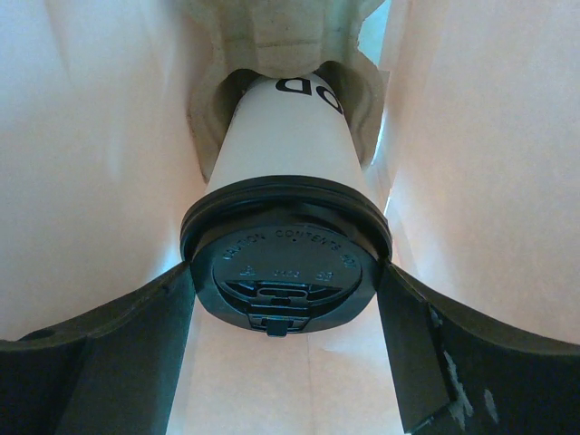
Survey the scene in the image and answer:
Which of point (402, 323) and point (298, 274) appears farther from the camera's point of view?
point (298, 274)

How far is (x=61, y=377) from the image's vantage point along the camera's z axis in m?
0.060

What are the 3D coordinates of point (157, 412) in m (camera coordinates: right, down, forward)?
(-0.039, 0.056, 0.102)

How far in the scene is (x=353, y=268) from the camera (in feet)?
0.442

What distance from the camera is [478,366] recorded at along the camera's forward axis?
6.8cm

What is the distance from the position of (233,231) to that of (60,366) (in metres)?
0.069

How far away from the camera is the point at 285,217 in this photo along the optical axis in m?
0.119

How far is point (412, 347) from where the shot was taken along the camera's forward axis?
0.104 metres

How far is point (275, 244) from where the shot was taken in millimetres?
125

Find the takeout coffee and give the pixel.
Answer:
(285, 172)

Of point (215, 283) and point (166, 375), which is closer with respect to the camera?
point (166, 375)

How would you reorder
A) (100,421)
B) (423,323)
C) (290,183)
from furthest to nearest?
(290,183) > (423,323) > (100,421)

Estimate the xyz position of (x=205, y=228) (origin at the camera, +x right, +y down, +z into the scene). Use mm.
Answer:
(-31, 3, 130)

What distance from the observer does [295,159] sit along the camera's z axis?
5.52 inches

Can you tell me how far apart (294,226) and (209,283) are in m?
0.045

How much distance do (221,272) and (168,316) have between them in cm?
3.0

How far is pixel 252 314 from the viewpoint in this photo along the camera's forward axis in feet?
0.492

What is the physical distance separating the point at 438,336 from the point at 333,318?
73 mm
